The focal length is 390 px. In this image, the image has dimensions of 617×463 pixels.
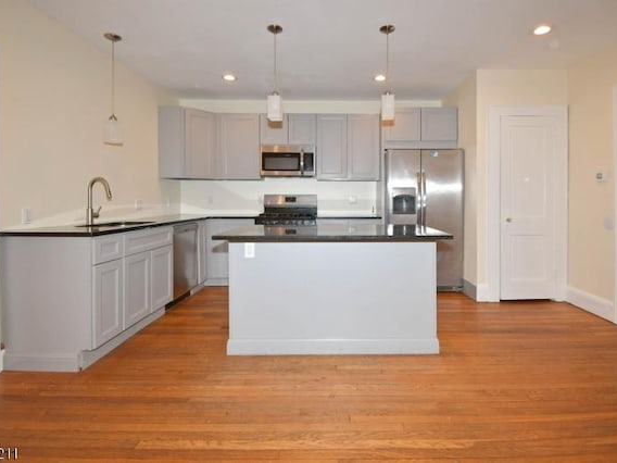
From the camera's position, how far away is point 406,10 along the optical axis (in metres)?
2.98

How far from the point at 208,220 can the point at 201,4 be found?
282 cm

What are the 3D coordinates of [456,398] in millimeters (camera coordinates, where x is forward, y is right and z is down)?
(2242, 845, 951)

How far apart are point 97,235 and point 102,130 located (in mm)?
1512

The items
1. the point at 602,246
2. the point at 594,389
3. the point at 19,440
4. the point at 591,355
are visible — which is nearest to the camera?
the point at 19,440

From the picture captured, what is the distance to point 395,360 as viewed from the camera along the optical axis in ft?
9.10

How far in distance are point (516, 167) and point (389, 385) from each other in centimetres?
312

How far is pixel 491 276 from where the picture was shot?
4.39 meters

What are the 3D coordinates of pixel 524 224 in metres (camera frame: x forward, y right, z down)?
(4.38, 2.40, -0.08)

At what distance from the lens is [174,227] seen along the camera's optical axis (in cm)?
411

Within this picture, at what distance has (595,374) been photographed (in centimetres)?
255

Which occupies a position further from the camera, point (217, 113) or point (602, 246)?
point (217, 113)

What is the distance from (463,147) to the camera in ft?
15.9

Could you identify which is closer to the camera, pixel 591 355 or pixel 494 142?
pixel 591 355

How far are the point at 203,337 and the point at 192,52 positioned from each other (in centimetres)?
270

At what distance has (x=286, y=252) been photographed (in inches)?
113

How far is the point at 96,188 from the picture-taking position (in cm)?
363

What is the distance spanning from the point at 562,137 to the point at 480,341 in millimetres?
2640

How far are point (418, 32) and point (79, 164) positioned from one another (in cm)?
310

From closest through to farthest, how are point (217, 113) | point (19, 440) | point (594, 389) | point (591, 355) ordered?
point (19, 440)
point (594, 389)
point (591, 355)
point (217, 113)

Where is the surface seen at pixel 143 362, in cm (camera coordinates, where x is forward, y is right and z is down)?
(279, -117, 93)

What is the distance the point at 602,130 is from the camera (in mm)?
3776

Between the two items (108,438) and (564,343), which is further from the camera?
(564,343)
